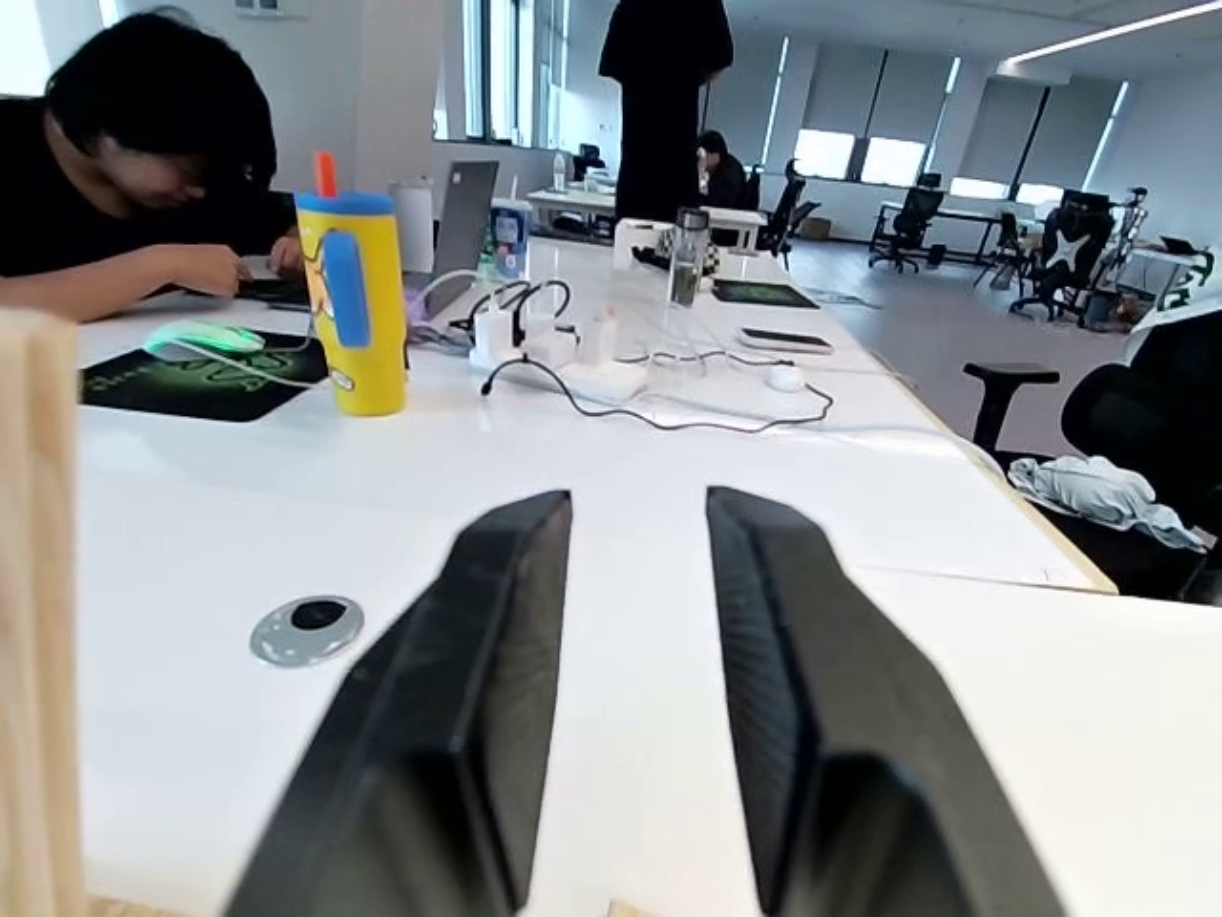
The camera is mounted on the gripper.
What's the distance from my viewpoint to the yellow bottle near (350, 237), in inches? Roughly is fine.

20

